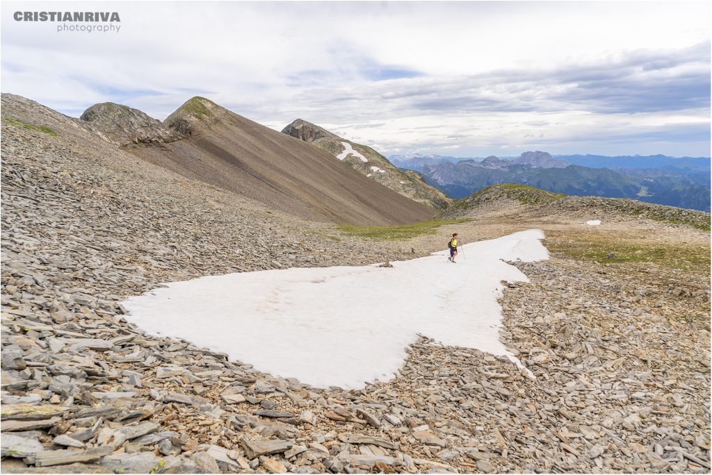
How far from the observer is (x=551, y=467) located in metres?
10.6

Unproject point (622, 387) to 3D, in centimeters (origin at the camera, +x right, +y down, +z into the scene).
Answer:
(1155, 649, 1568)

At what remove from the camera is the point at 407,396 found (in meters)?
12.5

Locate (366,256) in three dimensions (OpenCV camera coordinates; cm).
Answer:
(105, 200, 3778)

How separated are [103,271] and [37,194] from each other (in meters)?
13.8

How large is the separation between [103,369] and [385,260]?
26.1 meters

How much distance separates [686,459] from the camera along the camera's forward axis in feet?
40.6

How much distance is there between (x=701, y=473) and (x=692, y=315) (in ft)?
44.8

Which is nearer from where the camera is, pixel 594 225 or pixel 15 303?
pixel 15 303

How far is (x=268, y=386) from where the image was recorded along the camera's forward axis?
35.3 ft

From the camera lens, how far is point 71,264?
15.7 m

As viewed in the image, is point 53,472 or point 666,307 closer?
point 53,472

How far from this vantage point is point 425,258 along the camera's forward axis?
3569cm

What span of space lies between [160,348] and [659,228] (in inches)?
2527

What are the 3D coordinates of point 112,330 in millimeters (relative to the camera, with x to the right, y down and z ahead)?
(-7659, 2939, 11375)

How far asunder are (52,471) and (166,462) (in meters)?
1.71

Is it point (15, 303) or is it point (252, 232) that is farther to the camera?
point (252, 232)

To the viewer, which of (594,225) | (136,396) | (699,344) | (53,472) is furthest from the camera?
(594,225)

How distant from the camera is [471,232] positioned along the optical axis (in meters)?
56.8

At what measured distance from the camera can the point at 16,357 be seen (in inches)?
334

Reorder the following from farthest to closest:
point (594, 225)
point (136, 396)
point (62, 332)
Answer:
point (594, 225)
point (62, 332)
point (136, 396)

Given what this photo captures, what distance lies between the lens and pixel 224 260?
86.2ft

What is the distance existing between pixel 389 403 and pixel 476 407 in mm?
3324
